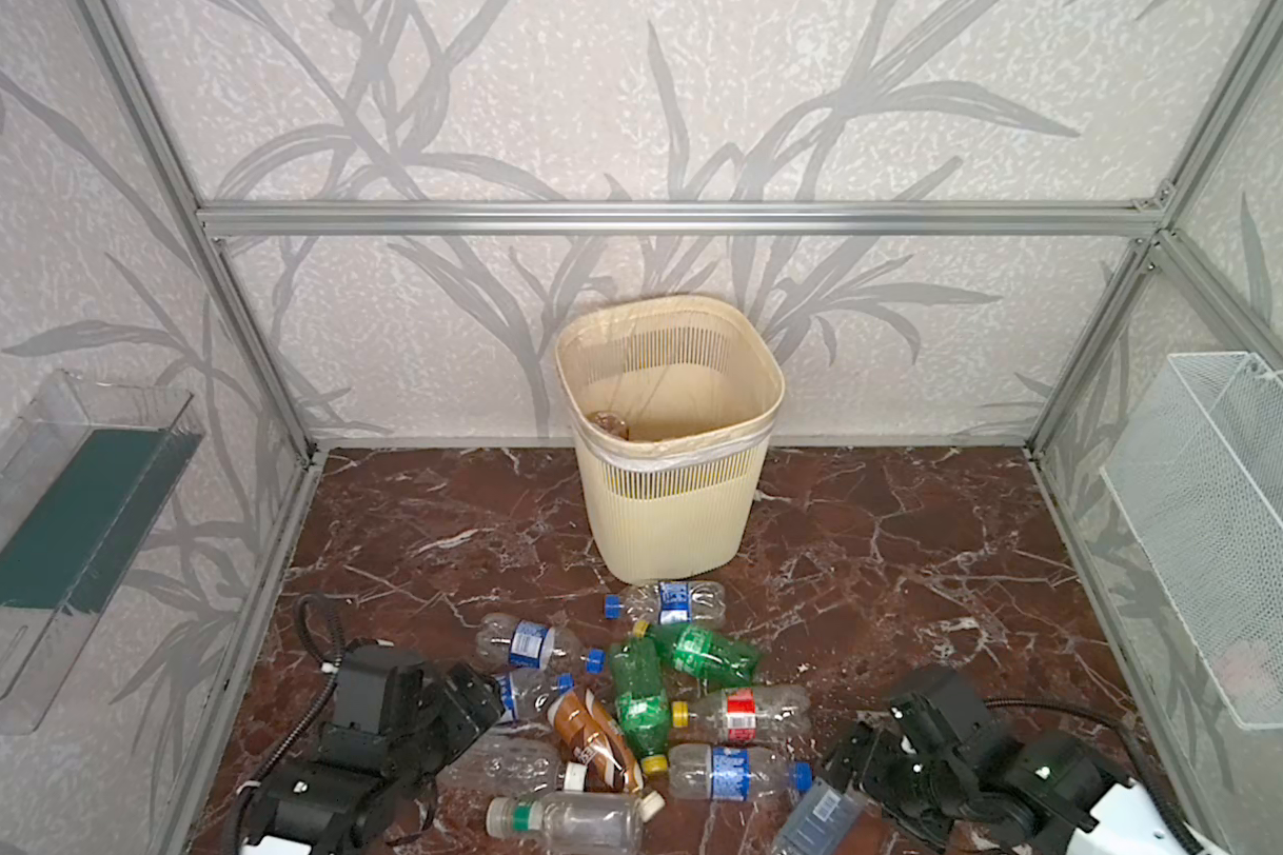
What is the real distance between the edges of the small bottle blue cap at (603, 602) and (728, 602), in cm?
16.5
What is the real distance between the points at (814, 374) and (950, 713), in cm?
69.5
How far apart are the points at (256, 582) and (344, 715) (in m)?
0.642
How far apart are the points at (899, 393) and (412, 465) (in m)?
0.777
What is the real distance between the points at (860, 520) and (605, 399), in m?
0.418
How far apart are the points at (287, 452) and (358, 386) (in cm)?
17.4
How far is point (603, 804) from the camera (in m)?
0.856
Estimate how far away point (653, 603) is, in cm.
102.1
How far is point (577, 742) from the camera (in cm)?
86.9
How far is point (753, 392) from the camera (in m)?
0.972
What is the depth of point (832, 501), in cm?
117.4
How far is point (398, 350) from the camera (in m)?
1.150
